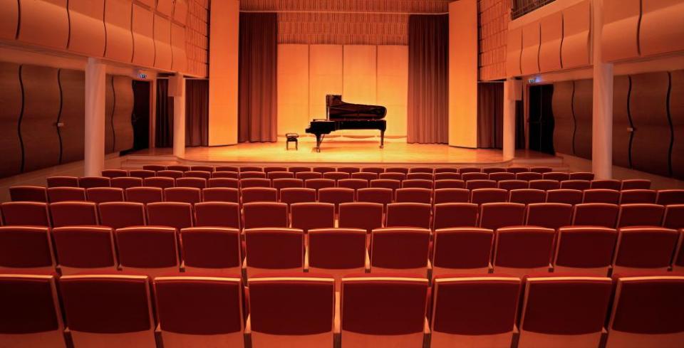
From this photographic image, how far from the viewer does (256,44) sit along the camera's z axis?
20.8 meters

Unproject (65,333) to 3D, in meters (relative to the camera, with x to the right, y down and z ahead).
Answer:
(-1.47, 0.85, 3.05)

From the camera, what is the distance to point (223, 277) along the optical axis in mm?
2961

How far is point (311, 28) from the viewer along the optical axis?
21.1 metres

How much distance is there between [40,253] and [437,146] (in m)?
16.9

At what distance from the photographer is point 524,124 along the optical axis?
18.5 meters

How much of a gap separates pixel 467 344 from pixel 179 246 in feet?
7.99

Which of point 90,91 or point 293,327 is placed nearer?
point 293,327

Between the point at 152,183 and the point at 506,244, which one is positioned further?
the point at 152,183

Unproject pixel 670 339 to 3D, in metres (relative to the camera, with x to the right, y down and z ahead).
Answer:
(1.69, 0.85, 2.96)

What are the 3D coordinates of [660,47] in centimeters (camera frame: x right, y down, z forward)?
(487, -194, 876)

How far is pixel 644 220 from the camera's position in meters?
5.50

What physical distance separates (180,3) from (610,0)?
10.5 metres

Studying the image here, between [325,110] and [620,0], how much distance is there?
42.3 ft

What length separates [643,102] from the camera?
439 inches

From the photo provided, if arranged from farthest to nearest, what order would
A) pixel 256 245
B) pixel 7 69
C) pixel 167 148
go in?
pixel 167 148, pixel 7 69, pixel 256 245

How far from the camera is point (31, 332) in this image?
2.97 meters

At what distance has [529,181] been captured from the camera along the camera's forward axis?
8.36 metres

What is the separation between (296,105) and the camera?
2158cm

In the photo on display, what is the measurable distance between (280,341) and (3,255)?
2696mm

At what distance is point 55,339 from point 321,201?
4.16m

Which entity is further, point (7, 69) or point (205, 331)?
point (7, 69)

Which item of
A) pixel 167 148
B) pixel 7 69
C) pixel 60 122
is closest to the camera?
pixel 7 69
